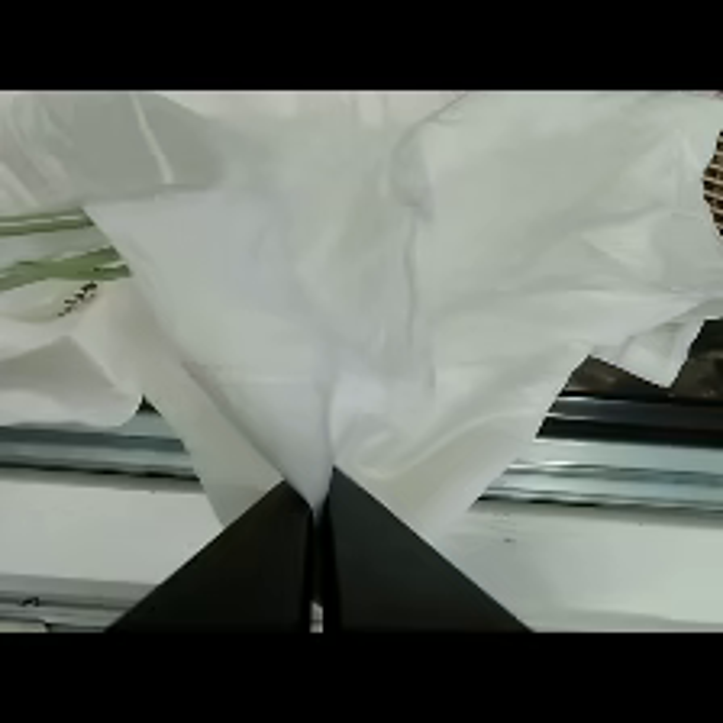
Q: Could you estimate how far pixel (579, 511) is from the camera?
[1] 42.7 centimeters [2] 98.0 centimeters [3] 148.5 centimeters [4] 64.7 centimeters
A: 1
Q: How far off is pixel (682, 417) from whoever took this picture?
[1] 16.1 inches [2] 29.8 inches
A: 1
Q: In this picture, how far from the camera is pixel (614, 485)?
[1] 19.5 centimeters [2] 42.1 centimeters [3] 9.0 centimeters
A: 2
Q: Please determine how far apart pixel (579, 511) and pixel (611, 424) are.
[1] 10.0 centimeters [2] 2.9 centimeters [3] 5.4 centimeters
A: 3
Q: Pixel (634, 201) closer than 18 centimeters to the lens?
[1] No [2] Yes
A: 1
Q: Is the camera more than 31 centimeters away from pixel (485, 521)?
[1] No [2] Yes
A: 2
